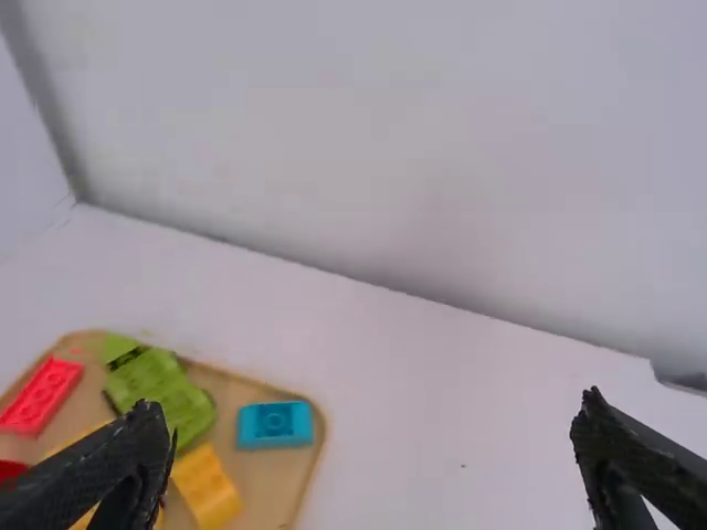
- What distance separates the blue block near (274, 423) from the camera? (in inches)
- 14.0in
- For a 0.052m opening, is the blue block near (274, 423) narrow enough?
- yes
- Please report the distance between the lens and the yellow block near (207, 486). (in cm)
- 31.3cm
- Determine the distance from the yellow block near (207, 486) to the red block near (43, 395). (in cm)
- 17.1cm
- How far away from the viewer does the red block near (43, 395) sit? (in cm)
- 36.1cm
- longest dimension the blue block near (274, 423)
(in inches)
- 2.4in
